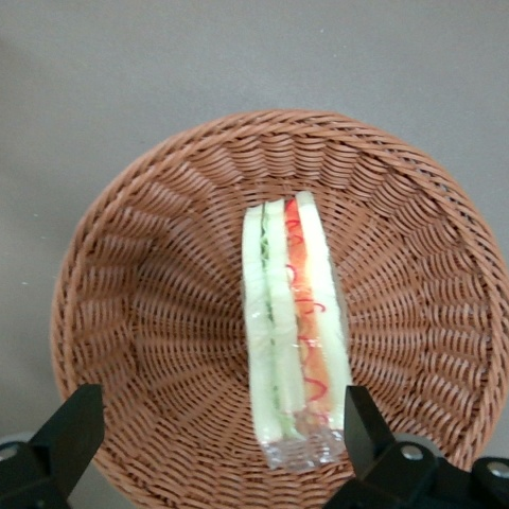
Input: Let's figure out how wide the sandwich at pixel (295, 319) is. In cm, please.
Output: 5.1cm, roughly.
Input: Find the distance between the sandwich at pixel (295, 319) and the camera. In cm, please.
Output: About 21.4cm.
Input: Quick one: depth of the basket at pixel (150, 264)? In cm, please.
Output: It's 29.8cm away.
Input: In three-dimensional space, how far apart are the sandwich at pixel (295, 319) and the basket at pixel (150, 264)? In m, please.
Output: Just about 0.132m.
